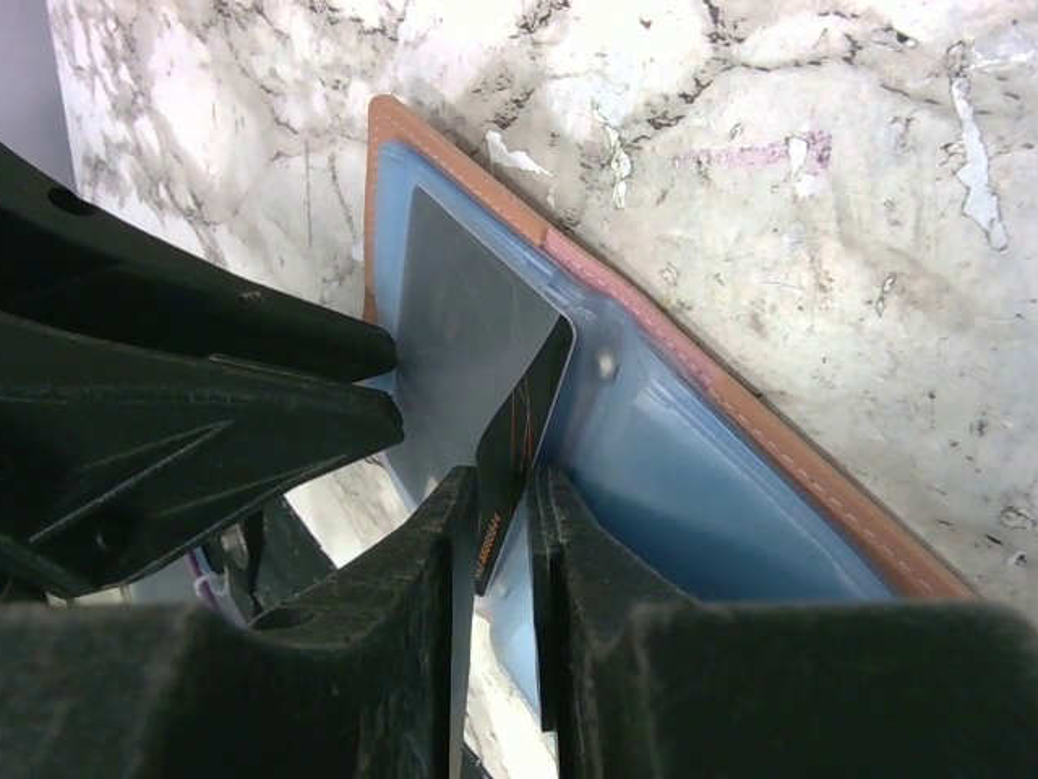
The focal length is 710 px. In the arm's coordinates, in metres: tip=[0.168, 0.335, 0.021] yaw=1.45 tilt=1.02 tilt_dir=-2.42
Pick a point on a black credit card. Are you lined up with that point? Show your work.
Black credit card: pixel (511, 437)
Spot straight below the gripper: (511, 479)
Offset right in the image: about 0.000 m
Offset up in the image: about 0.010 m
Image right, in the arm's axes = (cos(yaw), sin(yaw)) = (cos(1.45), sin(1.45)) = (0.121, 0.993)
Image up, in the arm's axes = (-sin(yaw), cos(yaw)) = (-0.993, 0.121)
Move = offset right * image right + offset up * image up = 0.000 * (0.121, 0.993) + 0.010 * (-0.993, 0.121) = (-0.010, 0.001) m
Goal = tip + move = (0.168, 0.335) + (-0.010, 0.001) = (0.158, 0.336) m
Distance to move = sqrt((-0.010)^2 + 0.001^2) = 0.010 m
Lined up (within 0.02 m)? 0.010 < 0.02, so yes
